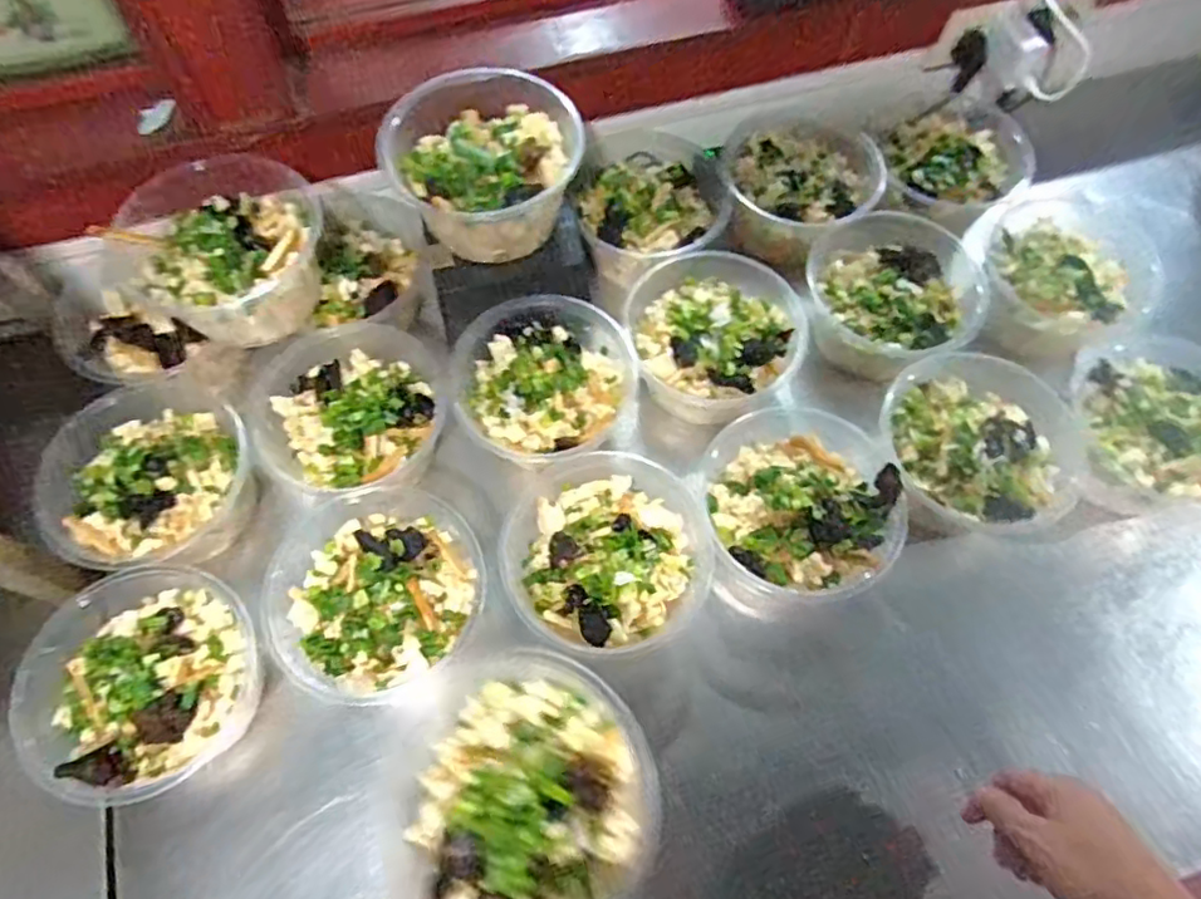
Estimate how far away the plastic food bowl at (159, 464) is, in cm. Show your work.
Opposite edges: (33, 481), (256, 481)
Actual size ≈ 19.3 cm
Size in pixels = 256 − 33 = 223 px
Focal length ≈ 730 px
Depth = focal length × actual size / size in pixels = 730 × 19.3 / 223 = 63.2 cm
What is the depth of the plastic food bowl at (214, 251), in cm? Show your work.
Opposite edges: (103, 236), (320, 236)
Actual size ≈ 19.6 cm
Size in pixels = 320 − 103 = 217 px
Depth = focal length × actual size / size in pixels = 730 × 19.6 / 217 = 65.9 cm
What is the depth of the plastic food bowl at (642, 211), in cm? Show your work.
Opposite edges: (618, 131), (618, 317)
Actual size ≈ 19.8 cm
Size in pixels = 317 − 131 = 186 px
Depth = focal length × actual size / size in pixels = 730 × 19.8 / 186 = 77.7 cm
